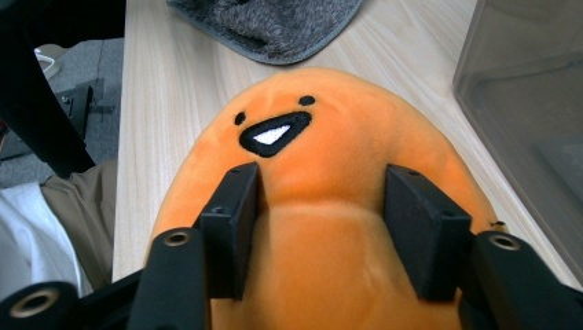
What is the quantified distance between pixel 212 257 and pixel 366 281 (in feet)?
0.15

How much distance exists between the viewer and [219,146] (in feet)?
0.51

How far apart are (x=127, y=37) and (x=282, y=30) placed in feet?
0.54

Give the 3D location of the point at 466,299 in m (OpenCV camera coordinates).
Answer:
(0.042, 0.032, 0.071)

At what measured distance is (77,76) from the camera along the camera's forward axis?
1.35m

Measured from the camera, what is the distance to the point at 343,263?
0.293 ft

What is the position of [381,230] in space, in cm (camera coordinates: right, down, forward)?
(3.1, 2.2, 10.1)

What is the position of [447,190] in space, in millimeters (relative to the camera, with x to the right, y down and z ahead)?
(65, 11, 123)

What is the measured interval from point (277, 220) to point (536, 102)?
0.14m

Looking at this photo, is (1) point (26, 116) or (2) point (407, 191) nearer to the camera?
(2) point (407, 191)

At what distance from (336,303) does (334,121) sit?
0.09 metres

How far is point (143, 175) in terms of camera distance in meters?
0.20

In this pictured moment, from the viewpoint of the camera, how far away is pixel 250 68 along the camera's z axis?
249 millimetres

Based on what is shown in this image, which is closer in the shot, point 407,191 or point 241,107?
point 407,191

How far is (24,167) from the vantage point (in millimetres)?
1089

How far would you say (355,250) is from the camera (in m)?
0.09

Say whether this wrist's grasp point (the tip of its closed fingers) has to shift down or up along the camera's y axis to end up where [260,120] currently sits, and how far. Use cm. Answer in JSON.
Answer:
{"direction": "up", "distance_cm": 3.1}

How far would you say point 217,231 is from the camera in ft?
0.24

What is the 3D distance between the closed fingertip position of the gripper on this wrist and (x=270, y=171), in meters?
0.02

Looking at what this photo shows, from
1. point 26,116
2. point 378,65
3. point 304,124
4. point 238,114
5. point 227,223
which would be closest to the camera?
point 227,223

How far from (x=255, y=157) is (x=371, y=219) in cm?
5.9

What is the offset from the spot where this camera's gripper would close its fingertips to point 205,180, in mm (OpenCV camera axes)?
(-47, 1, 21)

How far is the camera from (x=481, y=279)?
0.203ft

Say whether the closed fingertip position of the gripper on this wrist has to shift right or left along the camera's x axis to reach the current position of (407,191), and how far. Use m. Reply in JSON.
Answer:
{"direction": "right", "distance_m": 0.025}

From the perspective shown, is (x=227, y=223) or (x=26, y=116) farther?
(x=26, y=116)

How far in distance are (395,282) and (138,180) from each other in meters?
0.17

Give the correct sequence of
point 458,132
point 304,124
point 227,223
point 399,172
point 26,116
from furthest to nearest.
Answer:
point 26,116 → point 458,132 → point 304,124 → point 399,172 → point 227,223
